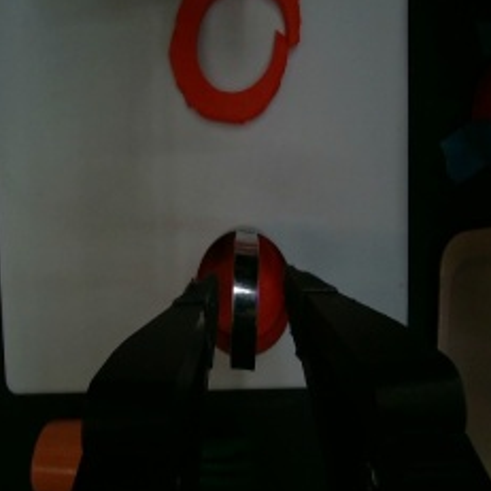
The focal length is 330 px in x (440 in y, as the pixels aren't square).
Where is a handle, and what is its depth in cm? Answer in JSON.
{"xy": [249, 298], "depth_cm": 15.3}
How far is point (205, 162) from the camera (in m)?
0.215
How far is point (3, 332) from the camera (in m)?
0.225
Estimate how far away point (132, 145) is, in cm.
21.6
